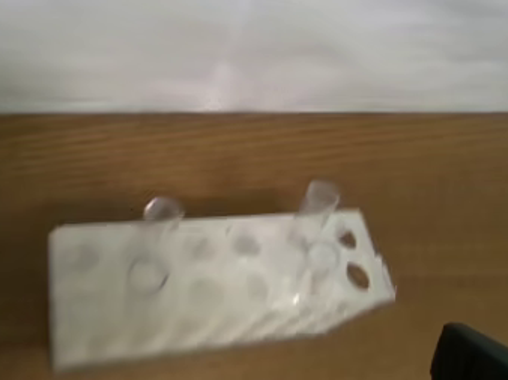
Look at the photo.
Measured only along the gripper's pointing direction, how far away from the fingertips is the rack at (203, 295)?
Answer: 12.6 centimeters
